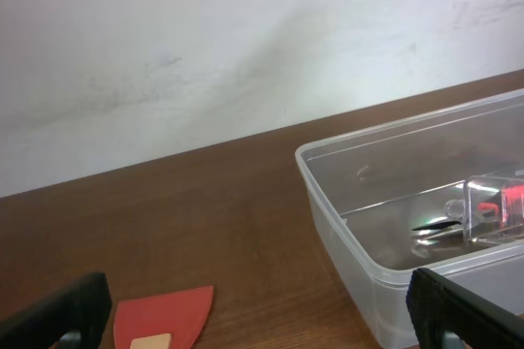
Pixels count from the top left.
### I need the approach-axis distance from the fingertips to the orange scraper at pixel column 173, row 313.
It's 13.3 centimetres.

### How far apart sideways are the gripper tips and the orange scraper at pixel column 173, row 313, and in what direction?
Just about 8.1 centimetres to the left.

